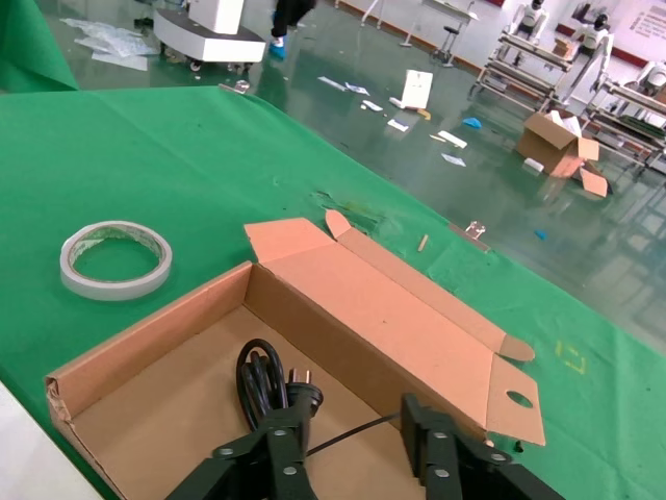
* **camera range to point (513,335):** 49.6 cm
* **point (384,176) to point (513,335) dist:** 224.5 cm
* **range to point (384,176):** 265.8 cm
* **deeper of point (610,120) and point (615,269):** point (610,120)
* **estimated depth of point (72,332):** 31.0 cm
